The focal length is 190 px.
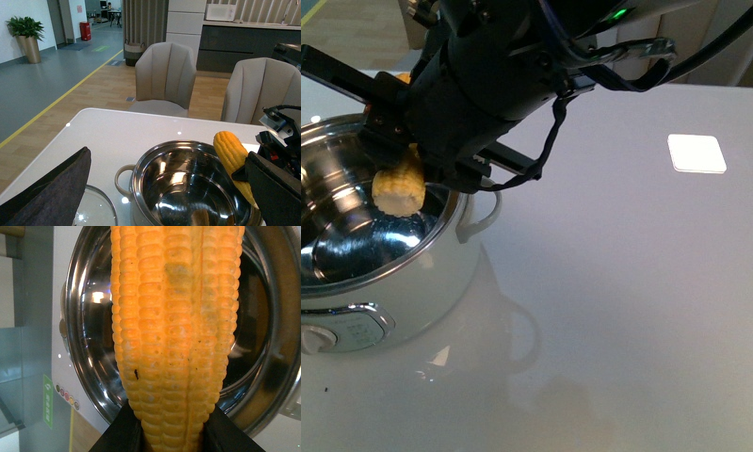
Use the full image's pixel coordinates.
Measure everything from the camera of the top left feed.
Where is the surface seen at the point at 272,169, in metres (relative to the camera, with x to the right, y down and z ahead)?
(0.054, 0.024, 0.082)

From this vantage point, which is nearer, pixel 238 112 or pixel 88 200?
pixel 88 200

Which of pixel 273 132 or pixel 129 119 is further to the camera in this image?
pixel 129 119

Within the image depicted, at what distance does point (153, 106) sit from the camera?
4.943ft

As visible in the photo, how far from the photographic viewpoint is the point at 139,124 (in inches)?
30.32

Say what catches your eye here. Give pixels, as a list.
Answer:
- glass lid [94,209]

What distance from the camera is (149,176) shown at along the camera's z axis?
15.90 inches

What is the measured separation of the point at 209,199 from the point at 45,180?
1.394ft

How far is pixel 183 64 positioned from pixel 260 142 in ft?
3.856

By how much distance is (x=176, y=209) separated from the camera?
411 mm

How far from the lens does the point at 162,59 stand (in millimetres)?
1475

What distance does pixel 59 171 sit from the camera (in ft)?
0.254

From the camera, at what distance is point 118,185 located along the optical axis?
365mm

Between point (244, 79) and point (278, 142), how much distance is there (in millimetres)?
912

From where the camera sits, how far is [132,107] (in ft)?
4.877

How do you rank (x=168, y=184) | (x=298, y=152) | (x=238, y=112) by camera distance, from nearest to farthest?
(x=298, y=152) → (x=168, y=184) → (x=238, y=112)

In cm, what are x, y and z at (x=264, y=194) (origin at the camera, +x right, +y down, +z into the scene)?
(5.2, 3.6, 8.5)

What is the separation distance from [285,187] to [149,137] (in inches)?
24.64
